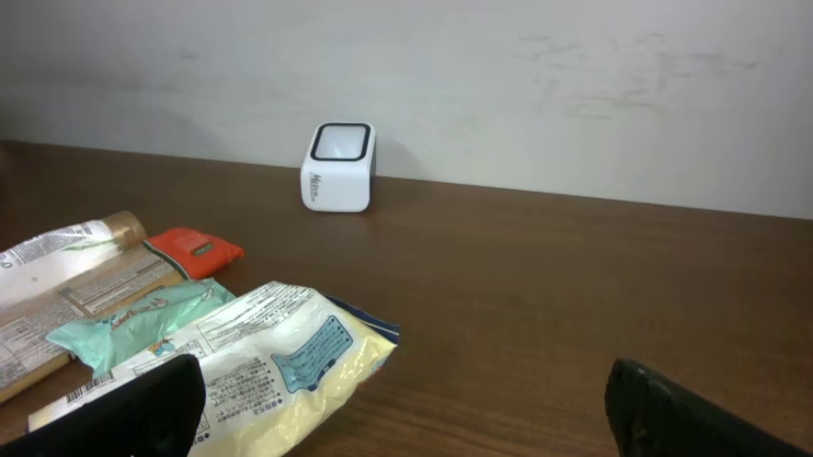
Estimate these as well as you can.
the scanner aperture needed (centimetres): 9.4
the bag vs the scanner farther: scanner
